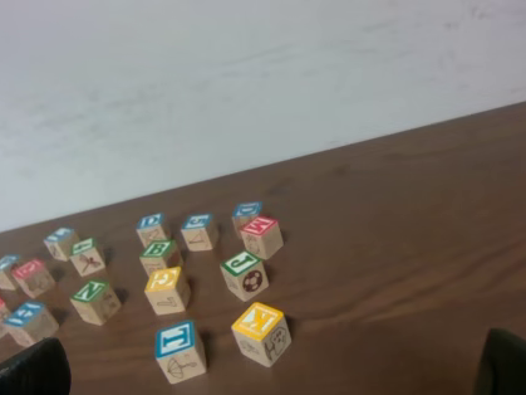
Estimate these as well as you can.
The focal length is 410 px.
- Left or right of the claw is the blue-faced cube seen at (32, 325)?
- From what I can see, left.
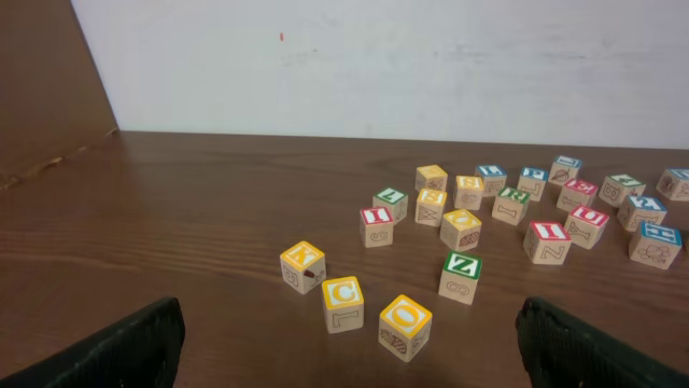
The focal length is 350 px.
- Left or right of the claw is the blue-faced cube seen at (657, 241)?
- From what I can see, right.
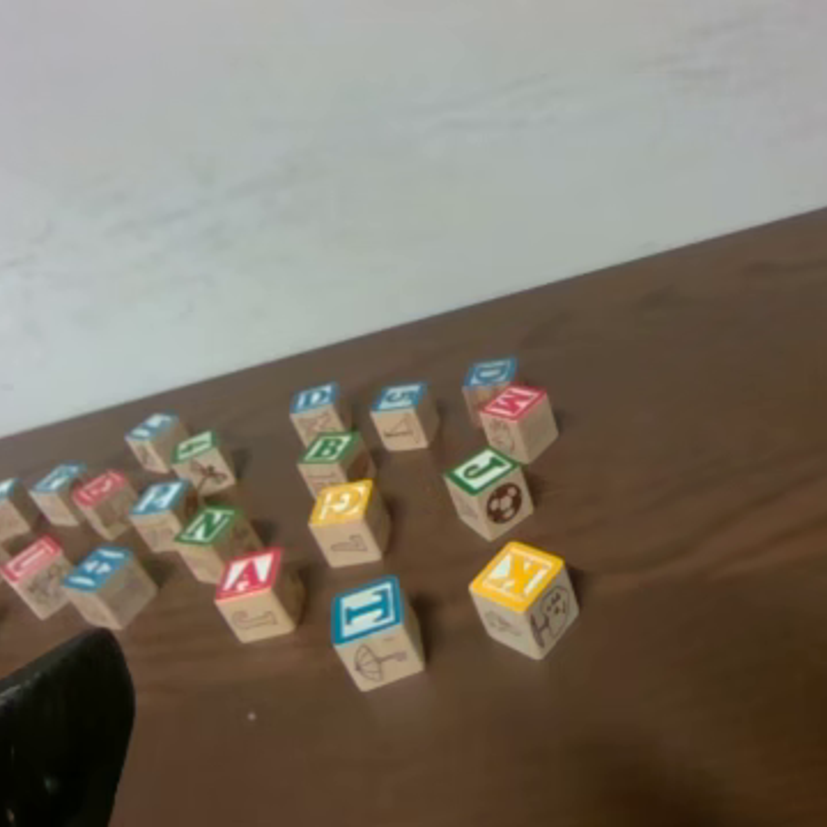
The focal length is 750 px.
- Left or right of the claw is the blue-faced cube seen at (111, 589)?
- From what I can see, left.
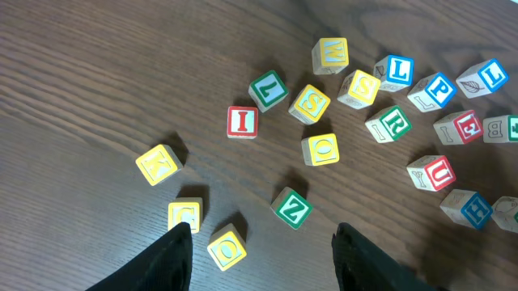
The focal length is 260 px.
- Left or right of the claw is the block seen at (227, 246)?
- From what I can see, left.
